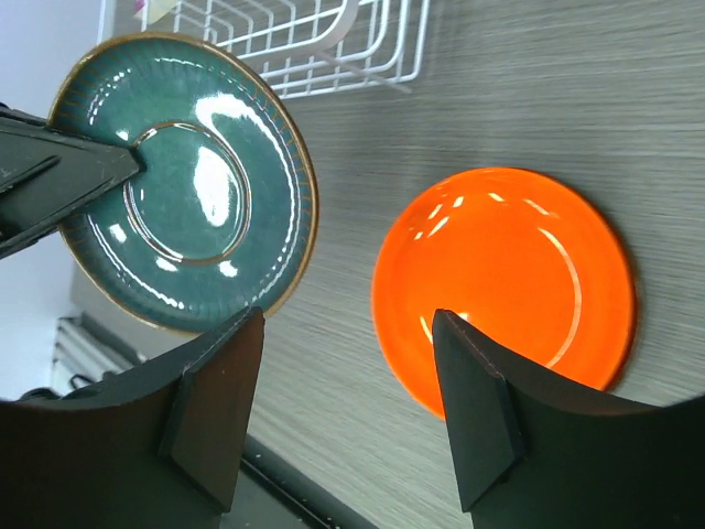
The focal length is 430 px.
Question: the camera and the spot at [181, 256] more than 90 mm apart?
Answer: Yes

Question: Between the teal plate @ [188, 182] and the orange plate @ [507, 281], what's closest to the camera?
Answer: The teal plate

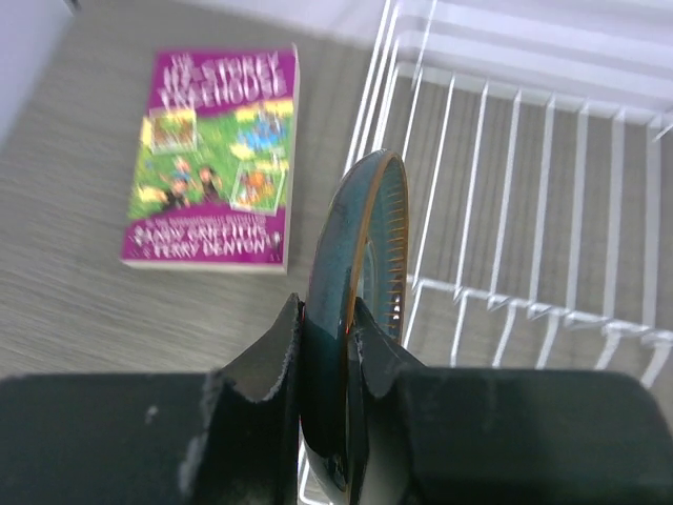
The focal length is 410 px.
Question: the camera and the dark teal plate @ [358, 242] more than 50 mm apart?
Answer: Yes

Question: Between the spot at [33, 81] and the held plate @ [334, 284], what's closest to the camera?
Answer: The held plate @ [334, 284]

